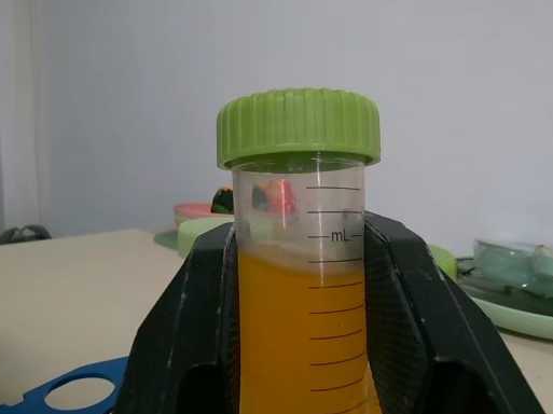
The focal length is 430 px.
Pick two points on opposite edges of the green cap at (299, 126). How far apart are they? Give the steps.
Physical size ≈ 3.2 cm
Endpoints: (217, 129), (378, 124)
Size in the image = √((378 - 217)² + (129 - 124)²) = 161 px
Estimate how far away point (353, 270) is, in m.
0.082
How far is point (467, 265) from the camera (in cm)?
42.9
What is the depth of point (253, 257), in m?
0.083
